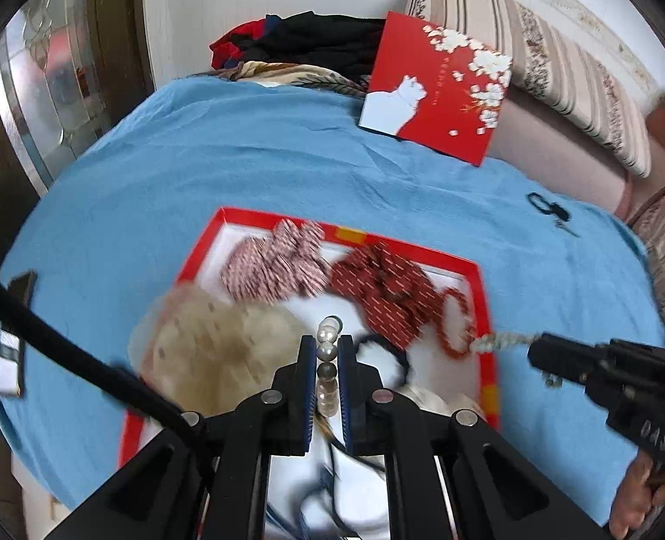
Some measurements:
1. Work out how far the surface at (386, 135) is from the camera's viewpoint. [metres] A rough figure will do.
0.42 m.
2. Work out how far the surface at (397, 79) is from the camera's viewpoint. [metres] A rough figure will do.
0.35 m.
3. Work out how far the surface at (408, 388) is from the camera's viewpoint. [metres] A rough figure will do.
0.18 m.
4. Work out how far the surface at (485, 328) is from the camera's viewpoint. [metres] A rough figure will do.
0.21 m.
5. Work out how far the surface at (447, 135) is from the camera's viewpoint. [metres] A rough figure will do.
0.39 m.
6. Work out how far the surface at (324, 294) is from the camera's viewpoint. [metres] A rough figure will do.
0.22 m.
